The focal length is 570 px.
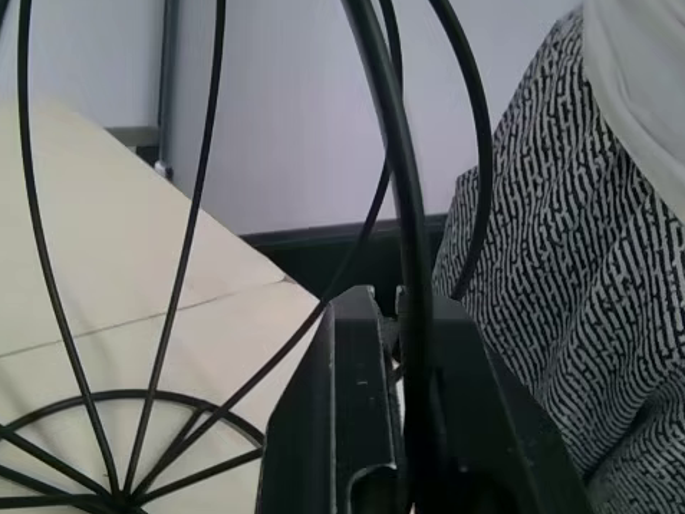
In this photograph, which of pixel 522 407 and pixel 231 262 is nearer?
pixel 522 407

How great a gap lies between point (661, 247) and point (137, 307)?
0.285m

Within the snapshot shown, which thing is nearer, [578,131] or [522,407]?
[522,407]

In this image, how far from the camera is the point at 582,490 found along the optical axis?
0.061 metres

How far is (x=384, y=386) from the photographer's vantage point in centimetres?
6.8

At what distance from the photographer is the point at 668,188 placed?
0.974ft

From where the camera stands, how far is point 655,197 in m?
0.317

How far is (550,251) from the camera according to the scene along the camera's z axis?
37.7cm

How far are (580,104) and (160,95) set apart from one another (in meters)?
0.688

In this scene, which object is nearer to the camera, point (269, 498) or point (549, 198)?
point (269, 498)

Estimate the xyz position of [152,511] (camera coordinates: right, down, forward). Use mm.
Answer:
(-66, 89, 190)

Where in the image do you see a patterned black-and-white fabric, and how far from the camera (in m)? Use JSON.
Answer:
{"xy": [611, 315], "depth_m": 0.354}

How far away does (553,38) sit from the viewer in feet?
1.232

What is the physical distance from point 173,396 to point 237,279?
0.119 m

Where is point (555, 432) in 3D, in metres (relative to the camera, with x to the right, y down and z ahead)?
(0.024, 0.020, 0.066)

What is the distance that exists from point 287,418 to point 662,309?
0.318 meters

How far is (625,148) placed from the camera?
12.38 inches

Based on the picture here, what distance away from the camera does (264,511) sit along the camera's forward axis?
0.188ft
